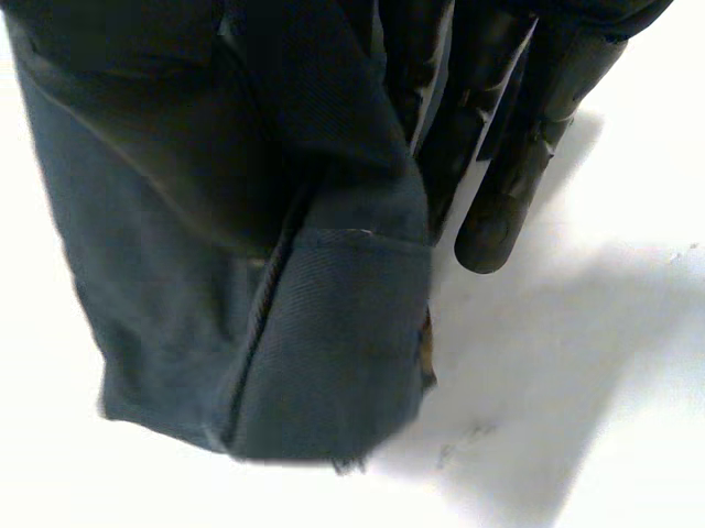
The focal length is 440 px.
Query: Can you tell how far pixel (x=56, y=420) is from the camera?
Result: 238 mm.
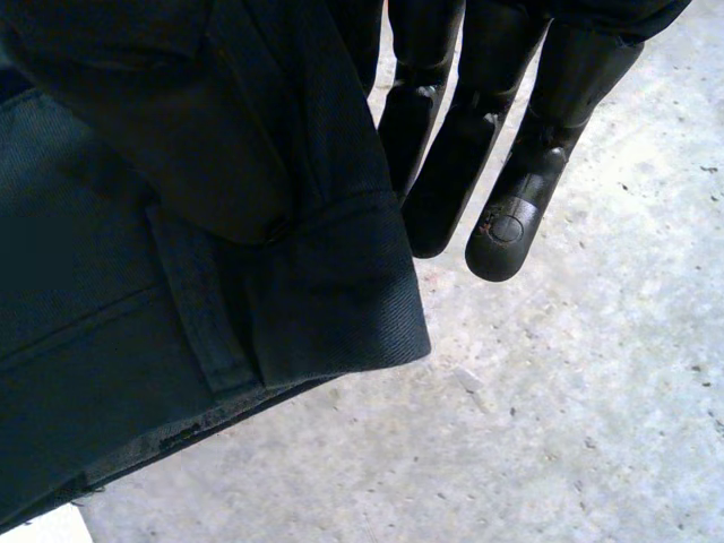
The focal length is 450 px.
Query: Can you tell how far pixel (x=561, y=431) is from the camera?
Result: 618 mm.
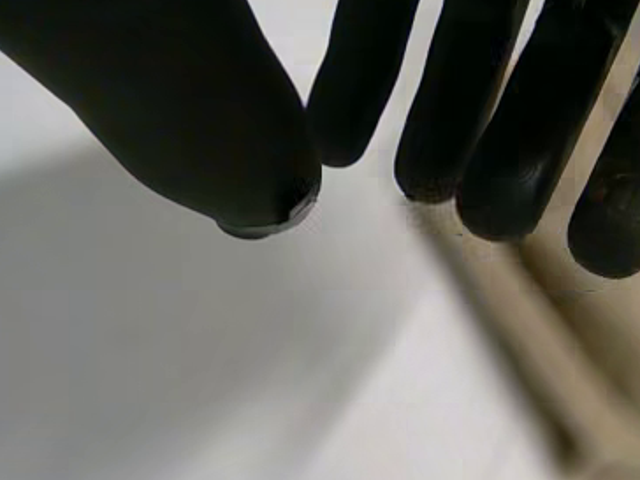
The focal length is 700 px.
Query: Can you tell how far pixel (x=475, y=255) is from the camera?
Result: 277 mm.
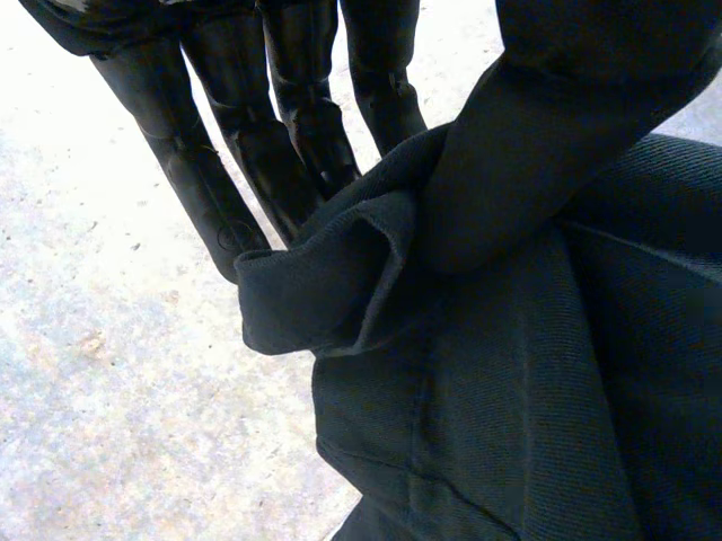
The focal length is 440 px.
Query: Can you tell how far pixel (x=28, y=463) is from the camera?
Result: 537 mm.
